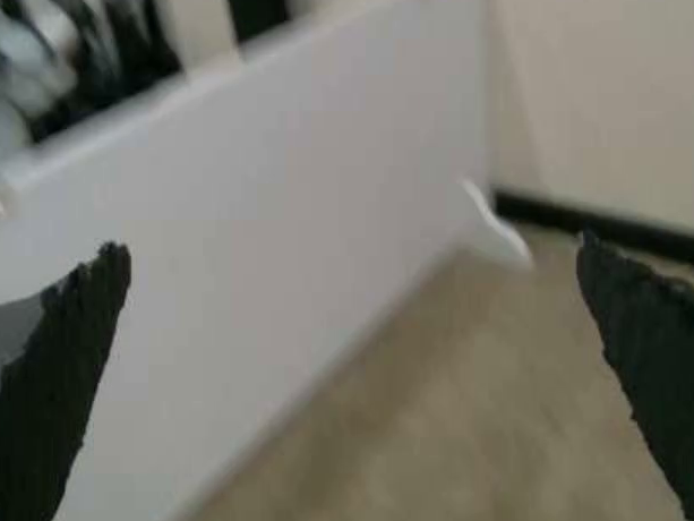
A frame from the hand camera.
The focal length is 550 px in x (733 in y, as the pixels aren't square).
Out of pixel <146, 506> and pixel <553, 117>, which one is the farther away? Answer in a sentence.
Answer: Pixel <553, 117> is more distant.
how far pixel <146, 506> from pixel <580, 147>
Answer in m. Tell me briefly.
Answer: Somewhere around 0.847 meters.
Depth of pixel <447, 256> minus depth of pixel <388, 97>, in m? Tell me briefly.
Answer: 0.187 meters behind.
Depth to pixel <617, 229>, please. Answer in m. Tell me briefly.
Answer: 1.007 meters from the camera.
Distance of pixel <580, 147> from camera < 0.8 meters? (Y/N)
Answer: N
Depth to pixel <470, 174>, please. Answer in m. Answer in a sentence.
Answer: I'd estimate 1.109 meters.
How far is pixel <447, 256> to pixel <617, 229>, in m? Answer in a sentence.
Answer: The distance is about 0.296 meters.
